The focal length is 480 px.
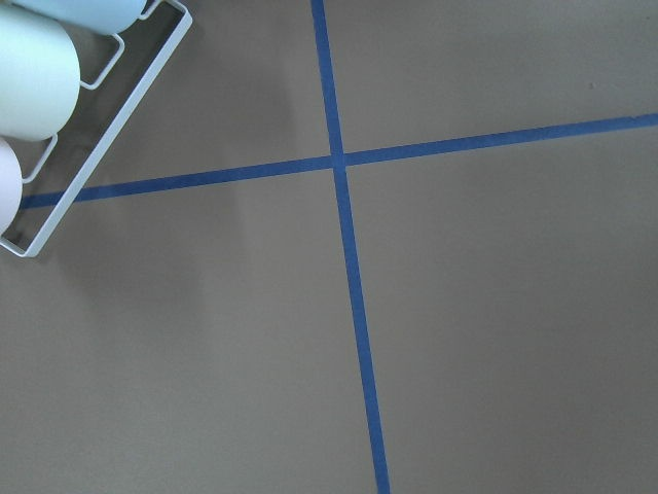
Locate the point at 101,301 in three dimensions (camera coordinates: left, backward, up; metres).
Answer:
(0.178, -0.372, -0.040)

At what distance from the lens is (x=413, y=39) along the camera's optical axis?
37.7cm

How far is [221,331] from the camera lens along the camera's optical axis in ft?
1.220

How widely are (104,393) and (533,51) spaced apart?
1.408 feet

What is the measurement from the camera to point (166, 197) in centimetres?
37.4

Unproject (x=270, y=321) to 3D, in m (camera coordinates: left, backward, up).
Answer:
(0.046, -0.372, -0.056)

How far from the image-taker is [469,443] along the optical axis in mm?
369

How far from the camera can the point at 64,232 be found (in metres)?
0.374

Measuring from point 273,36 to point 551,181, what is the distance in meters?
0.246

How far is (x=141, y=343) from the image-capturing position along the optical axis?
37.2 cm

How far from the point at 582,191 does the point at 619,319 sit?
0.103 meters

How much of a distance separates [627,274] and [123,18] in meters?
0.399

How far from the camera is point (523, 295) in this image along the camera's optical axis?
372 millimetres

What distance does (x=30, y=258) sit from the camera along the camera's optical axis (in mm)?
373

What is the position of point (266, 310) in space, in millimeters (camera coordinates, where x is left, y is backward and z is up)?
(49, -372, -47)

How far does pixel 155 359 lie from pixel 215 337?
0.162ft

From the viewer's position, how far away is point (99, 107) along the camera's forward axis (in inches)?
14.73

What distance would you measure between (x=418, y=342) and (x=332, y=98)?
0.202 m
